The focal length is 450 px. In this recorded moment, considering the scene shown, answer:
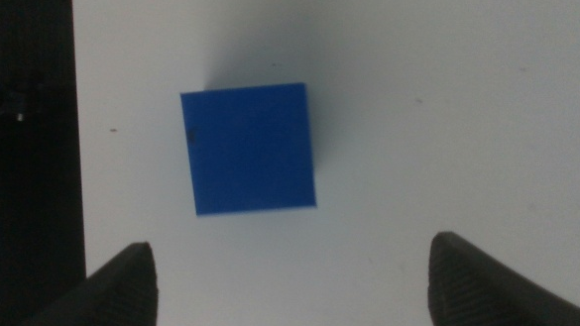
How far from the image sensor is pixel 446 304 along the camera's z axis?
10.9cm

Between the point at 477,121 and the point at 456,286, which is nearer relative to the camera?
the point at 456,286

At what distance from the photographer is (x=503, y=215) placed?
237 mm

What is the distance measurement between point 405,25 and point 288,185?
0.351 ft

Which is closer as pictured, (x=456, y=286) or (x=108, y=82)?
(x=456, y=286)

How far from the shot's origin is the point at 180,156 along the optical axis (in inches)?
9.26

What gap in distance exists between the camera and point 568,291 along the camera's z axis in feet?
0.795

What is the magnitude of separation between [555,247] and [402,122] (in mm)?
106

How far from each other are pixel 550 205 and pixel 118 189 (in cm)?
22.7

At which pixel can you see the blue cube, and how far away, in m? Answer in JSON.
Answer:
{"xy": [250, 149], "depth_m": 0.177}

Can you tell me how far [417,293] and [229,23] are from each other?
0.569 ft

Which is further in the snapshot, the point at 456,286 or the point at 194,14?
the point at 194,14

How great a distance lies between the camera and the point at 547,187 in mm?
235

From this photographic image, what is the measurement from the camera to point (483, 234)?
23.9 centimetres

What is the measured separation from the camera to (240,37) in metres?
0.226

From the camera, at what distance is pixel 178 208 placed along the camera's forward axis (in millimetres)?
240

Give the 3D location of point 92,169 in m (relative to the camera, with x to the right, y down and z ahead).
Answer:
(-0.104, 0.004, 0.237)

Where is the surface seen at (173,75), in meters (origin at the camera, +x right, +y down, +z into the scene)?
(-0.060, -0.045, 0.229)
